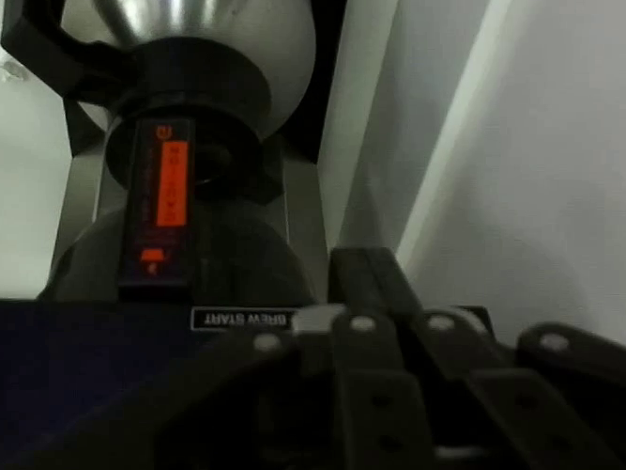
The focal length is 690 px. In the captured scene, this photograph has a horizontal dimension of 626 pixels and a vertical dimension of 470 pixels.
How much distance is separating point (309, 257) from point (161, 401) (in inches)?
15.99

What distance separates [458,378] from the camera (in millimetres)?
112

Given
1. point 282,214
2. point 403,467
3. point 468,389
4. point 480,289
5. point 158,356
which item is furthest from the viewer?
point 282,214

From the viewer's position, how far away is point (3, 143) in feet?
1.965

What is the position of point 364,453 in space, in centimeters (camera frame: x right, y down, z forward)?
(0.6, 2.7, 8.9)

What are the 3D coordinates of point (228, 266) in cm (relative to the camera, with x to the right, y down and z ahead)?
(-3.6, 1.3, 28.8)

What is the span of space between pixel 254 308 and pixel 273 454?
101 millimetres

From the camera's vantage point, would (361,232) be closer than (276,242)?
No

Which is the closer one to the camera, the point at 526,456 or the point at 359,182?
the point at 526,456

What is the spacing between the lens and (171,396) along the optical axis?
0.104 m

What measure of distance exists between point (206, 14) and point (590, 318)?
0.259 m

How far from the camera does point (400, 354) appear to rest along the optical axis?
0.399ft

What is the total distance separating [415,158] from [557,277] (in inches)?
6.92

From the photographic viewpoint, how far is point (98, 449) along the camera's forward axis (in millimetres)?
91

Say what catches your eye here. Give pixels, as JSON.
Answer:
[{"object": "label strip", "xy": [243, 319]}]

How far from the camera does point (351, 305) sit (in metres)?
0.141

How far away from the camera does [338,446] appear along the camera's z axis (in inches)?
3.64

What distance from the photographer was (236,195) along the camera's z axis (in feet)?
1.327
